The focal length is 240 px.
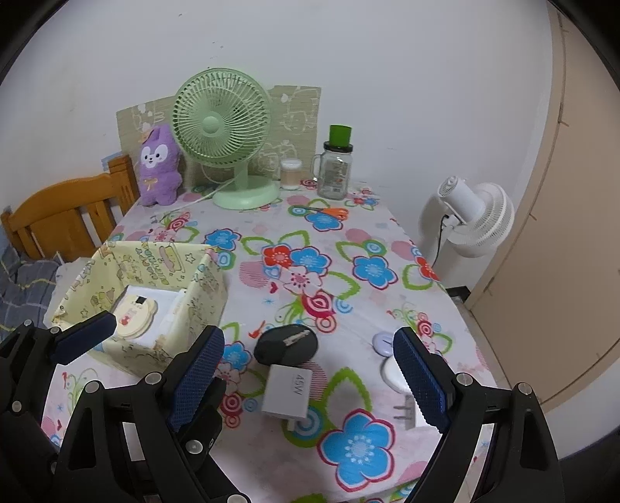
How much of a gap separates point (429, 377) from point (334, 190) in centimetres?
54.3

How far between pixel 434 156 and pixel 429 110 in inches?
6.63

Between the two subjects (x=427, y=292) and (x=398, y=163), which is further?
(x=398, y=163)

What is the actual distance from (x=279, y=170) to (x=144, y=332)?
0.557m

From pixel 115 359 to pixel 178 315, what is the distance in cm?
9.6

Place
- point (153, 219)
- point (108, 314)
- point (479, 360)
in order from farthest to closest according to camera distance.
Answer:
1. point (153, 219)
2. point (479, 360)
3. point (108, 314)

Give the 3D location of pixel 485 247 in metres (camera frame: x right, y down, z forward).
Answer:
(0.539, -0.054, 0.578)

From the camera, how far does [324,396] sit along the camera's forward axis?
238 millimetres

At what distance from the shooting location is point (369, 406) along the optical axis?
0.750 feet

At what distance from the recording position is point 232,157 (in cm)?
42.4

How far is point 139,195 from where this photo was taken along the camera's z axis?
1.930ft

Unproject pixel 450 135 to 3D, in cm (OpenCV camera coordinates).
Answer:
(48.1, -44.0, 61.4)

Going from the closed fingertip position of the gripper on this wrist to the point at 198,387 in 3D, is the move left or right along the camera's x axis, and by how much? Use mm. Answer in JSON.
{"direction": "left", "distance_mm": 45}

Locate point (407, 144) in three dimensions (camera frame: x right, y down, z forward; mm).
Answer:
(312, -381, 638)

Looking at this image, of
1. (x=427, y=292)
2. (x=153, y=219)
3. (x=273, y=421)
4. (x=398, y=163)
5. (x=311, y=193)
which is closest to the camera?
(x=273, y=421)

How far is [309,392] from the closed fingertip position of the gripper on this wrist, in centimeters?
13.0

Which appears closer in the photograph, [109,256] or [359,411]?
[359,411]

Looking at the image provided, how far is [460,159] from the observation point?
677 mm

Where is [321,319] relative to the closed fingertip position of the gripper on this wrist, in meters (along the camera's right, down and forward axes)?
(0.017, 0.037, 0.190)

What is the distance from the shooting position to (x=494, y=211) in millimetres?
559

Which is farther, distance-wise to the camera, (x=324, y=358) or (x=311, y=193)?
(x=311, y=193)

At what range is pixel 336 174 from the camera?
540mm

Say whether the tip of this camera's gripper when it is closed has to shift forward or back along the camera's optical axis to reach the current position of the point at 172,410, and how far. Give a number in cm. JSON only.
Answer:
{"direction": "back", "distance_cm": 7.1}

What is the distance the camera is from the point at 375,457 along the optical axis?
18.2 centimetres

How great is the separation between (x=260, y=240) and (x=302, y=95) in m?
0.412

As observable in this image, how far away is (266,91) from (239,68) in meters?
0.238

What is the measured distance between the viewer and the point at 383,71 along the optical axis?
18.62 inches
